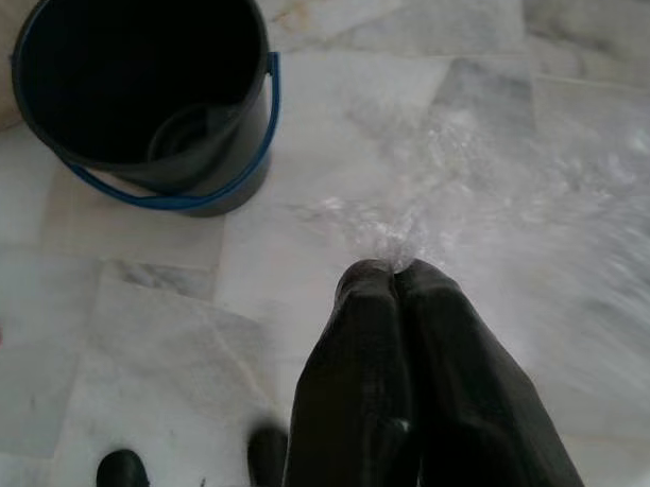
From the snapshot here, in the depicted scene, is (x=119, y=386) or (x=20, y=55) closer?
(x=20, y=55)

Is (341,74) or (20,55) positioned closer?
(20,55)

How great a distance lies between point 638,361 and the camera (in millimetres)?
695

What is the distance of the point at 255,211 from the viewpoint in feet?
2.355

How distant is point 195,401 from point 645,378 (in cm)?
71.9

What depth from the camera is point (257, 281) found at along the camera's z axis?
2.295 ft

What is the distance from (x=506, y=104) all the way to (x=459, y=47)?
135 millimetres

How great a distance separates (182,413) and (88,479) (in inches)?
6.50

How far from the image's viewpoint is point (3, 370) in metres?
0.672

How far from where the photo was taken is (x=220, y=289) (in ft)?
2.289

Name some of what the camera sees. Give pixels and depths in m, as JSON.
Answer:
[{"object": "marble floor", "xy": [147, 344], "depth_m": 0.681}]

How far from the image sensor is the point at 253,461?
63.0 centimetres

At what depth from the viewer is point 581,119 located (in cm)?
77.0

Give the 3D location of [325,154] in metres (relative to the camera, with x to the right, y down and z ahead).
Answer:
(0.000, -0.152, 0.735)

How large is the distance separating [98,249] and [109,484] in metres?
0.354

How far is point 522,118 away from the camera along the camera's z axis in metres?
0.761

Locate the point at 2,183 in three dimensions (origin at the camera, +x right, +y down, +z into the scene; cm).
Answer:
(-54.6, -10.2, 72.4)
